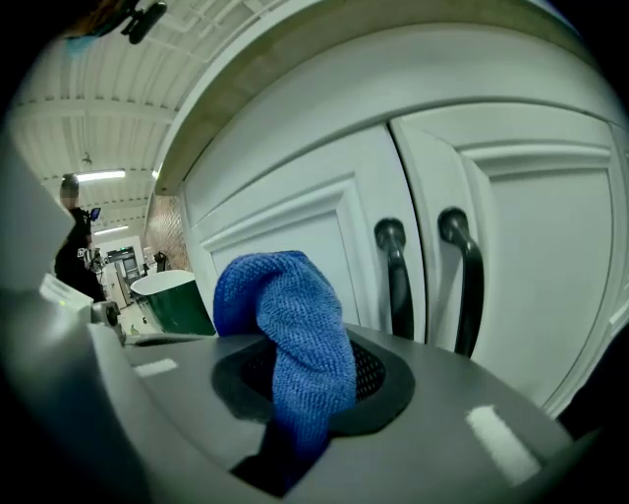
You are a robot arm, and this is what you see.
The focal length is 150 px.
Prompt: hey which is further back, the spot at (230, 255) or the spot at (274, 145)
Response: the spot at (230, 255)

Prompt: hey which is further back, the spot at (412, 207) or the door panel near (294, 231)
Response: the door panel near (294, 231)

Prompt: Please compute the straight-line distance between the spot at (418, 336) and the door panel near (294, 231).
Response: about 5.1 in

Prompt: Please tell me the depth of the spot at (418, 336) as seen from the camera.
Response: about 3.5 in

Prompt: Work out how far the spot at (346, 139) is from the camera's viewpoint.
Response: about 3.4 in

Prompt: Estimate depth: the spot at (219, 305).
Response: about 2.8 in

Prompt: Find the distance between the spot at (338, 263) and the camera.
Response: about 4.3 in

